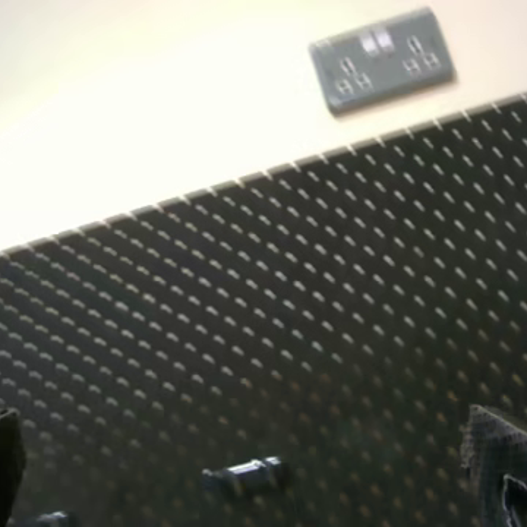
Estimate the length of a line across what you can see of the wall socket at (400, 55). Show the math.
Physical span ≈ 12.1 cm
Endpoints: (319, 80), (444, 42)
Apparent span = √((444 − 319)² + (80 − 42)²) = 131 px
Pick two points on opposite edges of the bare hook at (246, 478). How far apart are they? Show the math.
Physical span ≈ 6.3 cm
Endpoints: (209, 487), (284, 470)
Apparent span = √((284 − 209)² + (487 − 470)²) = 77 px
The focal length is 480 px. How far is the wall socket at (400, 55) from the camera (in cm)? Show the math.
Depth = focal length × physical span / apparent span = 480 × 12.1 / 131 = 44.3 cm
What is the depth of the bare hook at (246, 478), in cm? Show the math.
Depth = focal length × physical span / apparent span = 480 × 6.3 / 77 = 39.3 cm
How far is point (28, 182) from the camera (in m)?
0.47
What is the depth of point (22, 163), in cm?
47.2
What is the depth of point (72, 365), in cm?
42.0
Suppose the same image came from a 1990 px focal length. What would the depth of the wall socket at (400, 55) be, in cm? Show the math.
Depth = focal length × physical span / apparent span = 1990 × 12.1 / 131 = 183.8 cm
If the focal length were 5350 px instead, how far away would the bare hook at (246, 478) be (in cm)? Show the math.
Depth = focal length × physical span / apparent span = 5350 × 6.3 / 77 = 437.7 cm
